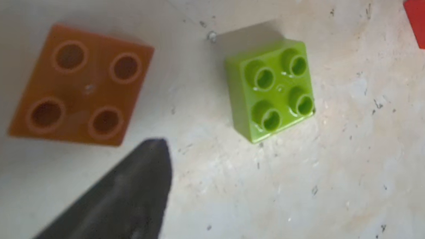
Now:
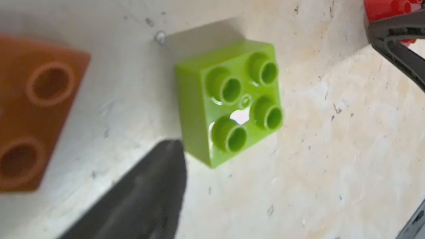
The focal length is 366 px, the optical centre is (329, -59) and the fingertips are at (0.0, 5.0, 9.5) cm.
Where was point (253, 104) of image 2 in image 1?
[287, 92]
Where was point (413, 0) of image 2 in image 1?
out of view
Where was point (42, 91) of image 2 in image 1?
[119, 73]
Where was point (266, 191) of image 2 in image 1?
[309, 172]
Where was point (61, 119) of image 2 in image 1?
[134, 95]
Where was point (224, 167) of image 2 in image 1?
[269, 146]
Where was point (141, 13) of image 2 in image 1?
[196, 17]
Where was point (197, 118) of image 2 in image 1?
[240, 101]
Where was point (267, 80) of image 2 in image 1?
[297, 72]
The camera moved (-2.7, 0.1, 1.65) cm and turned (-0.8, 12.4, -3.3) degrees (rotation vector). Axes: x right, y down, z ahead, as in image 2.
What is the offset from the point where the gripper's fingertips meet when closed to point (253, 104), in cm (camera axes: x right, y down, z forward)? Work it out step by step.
Same point in image 1: (287, 92)
Lens distortion: small
With the camera's turn undone = (287, 92) rotated by (0.8, -12.4, 3.3) degrees = (195, 89)
Disparity in x = 195 - 253 = -58 px
Pixels from centre = 195 - 329 = -134 px
Depth = (focal length × move right - pixels from centre × move ahead) / disparity = (366 × (-2.7) - (-134) × 1.65) / (-58) = (-988.2 - (-221.1)) / (-58) = -767.1 / (-58) = 13.2 cm
Right of the camera ≈ -2.7 cm
Down from the camera ≈ 5.5 cm
From the fingertips = (right, down, depth) - fingertips = (-2.7, 5.5, 13.2) - (0.0, 5.0, 9.5) = (-2.7, 0.5, 3.7) cm
Between the fingers? no
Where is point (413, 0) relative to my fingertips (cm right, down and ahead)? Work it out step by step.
Same point in image 1: out of view, so can't triangulate
Estimated depth ≈ 21.3 cm
Right of the camera ≈ 4.9 cm
Down from the camera ≈ 3.2 cm
From the fingertips = (right, down, depth) - fingertips = (4.9, 3.2, 21.3) - (0.0, 5.0, 9.5) = (4.9, -1.8, 11.8) cm
Between the fingers? no
